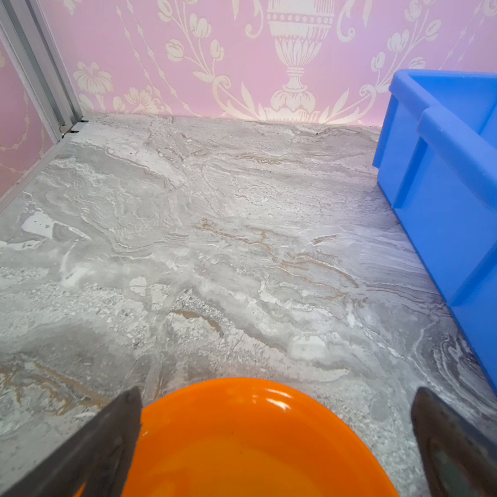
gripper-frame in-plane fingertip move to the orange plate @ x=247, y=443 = 0.014 metres to the left, 0.050 metres down
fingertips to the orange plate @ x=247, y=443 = 0.054 metres
